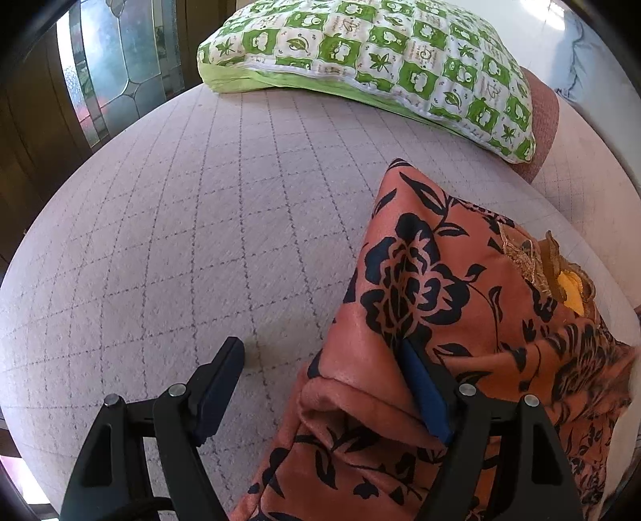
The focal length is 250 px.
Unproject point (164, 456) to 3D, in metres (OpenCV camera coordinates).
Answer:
(-0.041, 0.049, 0.042)

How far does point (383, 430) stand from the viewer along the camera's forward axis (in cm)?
8.7

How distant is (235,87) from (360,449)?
15.10 inches

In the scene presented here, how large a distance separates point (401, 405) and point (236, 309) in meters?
0.097

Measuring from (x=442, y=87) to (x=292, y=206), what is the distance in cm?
22.2

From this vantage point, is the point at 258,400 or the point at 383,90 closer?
the point at 258,400

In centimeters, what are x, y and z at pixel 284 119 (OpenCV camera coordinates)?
(-3.9, -17.4, 23.5)

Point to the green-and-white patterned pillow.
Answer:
(385,60)

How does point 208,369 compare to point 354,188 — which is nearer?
point 208,369

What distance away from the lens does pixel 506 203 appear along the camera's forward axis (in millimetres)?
225

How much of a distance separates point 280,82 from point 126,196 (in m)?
0.214

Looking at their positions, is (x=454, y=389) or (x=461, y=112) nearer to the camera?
(x=454, y=389)

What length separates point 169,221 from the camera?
0.502 feet

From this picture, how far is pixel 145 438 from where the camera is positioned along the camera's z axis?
0.281ft

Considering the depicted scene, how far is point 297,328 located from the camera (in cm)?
12.9

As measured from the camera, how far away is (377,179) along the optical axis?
198mm

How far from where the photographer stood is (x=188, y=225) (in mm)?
153

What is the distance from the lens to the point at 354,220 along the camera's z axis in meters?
0.171

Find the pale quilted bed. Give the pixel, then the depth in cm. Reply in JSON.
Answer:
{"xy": [192, 249], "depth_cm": 14.4}
